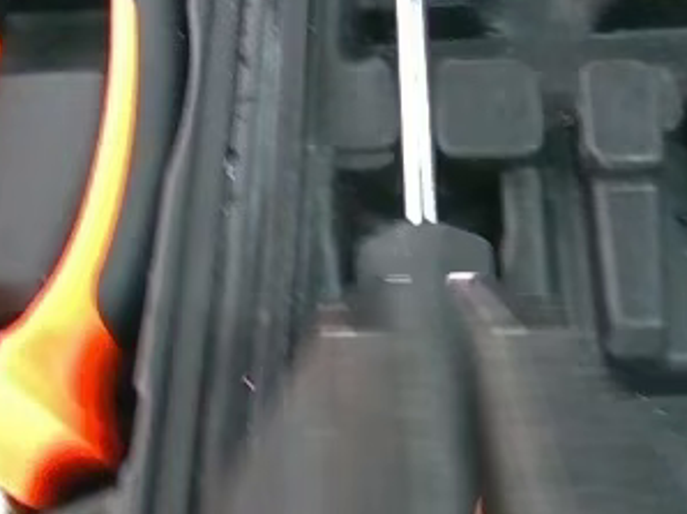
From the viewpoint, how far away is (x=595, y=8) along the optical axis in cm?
16.9

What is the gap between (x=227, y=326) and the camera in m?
0.13

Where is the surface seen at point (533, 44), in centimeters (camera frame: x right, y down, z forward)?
(3.5, -3.9, 16.9)

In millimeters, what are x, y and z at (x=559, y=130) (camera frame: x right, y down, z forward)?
(34, -20, 146)

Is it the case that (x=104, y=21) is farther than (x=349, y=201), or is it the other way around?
(x=104, y=21)

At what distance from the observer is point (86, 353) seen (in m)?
0.13

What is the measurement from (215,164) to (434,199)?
1.34 inches

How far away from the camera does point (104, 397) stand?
0.427ft

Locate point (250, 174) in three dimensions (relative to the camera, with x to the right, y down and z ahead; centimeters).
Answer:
(-1.4, -1.3, 13.9)

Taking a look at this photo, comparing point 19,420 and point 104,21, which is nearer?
point 19,420

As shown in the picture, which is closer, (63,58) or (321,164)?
(321,164)

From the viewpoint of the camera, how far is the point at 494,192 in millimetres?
145

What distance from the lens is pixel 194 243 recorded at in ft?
0.44

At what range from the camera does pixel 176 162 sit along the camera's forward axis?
0.14 m

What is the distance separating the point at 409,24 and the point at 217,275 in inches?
2.34

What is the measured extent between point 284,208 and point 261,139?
0.01 meters

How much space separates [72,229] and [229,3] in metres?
0.05

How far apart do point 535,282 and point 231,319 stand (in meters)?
0.04

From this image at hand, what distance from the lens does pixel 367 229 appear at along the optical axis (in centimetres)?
14.4

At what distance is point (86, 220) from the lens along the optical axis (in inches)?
5.52

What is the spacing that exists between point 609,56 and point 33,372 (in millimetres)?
112
